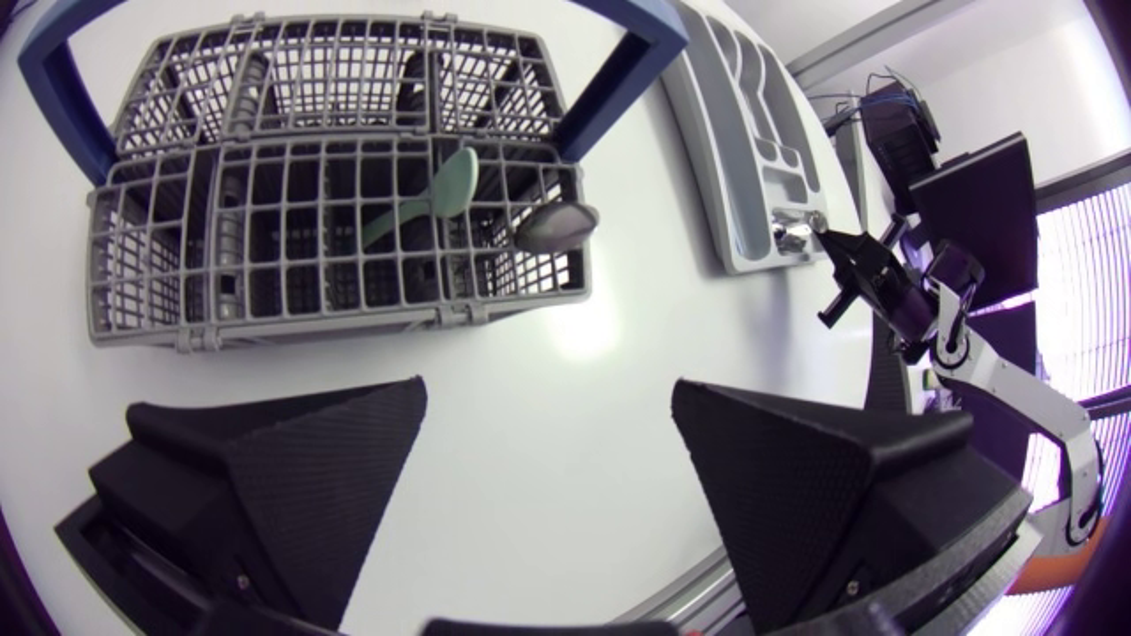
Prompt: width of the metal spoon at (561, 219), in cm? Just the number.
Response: 2.0

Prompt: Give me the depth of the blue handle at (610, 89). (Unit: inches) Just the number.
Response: 5.5

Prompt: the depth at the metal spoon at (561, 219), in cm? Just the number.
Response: 15.1

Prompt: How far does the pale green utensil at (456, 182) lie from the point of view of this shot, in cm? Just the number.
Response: 13.7

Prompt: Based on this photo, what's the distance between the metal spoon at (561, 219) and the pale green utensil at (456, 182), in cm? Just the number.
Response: 4.2

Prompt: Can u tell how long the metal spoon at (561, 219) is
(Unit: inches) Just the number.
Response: 1.2

